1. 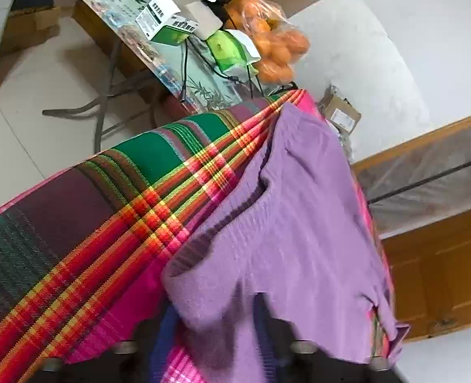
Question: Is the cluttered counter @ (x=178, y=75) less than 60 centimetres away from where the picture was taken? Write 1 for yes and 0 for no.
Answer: 1

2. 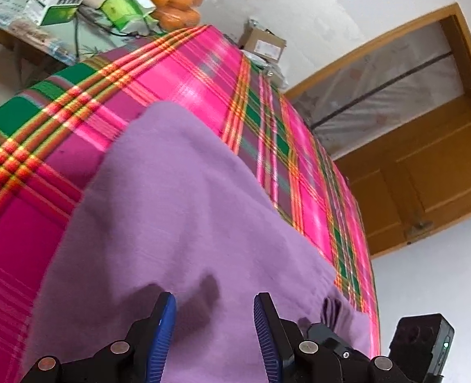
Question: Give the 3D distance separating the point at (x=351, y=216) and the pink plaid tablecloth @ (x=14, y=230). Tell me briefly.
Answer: Just about 73.0 centimetres.

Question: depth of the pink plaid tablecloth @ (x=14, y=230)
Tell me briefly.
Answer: 9.2 centimetres, roughly.

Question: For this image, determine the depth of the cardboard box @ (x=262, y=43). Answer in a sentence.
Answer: The camera is 117.6 centimetres from the cardboard box @ (x=262, y=43).

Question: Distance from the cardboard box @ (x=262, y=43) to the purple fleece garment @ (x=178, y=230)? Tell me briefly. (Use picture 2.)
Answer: Just about 132.9 centimetres.

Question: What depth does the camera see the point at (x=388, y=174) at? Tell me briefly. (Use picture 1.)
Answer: 166.0 centimetres.

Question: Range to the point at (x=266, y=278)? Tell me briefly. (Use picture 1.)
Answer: Roughly 16.8 centimetres from the viewpoint.

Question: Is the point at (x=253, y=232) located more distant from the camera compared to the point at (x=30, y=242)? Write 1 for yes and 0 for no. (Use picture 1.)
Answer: 1

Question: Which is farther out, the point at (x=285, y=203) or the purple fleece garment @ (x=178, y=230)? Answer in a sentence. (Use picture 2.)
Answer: The point at (x=285, y=203) is the farther one.

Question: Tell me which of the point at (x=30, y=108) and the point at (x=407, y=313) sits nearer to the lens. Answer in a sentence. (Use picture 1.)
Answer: The point at (x=30, y=108) is nearer.

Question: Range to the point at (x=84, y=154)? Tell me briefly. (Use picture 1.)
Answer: Looks like 79.6 centimetres.

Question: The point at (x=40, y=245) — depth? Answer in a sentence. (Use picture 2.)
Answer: The depth is 10.0 centimetres.

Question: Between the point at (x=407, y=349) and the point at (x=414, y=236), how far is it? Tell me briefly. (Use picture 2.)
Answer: Estimated: 124.0 centimetres.

